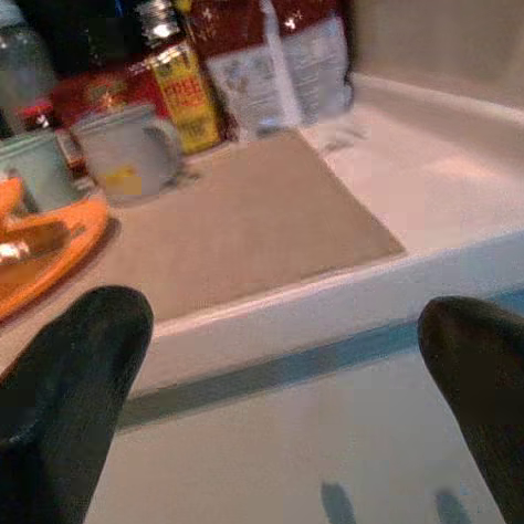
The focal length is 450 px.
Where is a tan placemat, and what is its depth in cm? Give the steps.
Pixel: (268, 221)
Edge pixels: (124, 255), (348, 192)
Apparent size = sqrt((348 - 124)^2 + (255 - 192)^2) = 233 px
Physical size: about 17.3 cm
Distance = focal length * physical size / apparent size = 450 * 17.3 / 233 = 33.4 cm
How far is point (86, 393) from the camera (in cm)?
7.1
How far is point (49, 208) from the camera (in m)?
0.476
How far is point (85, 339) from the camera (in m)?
0.073
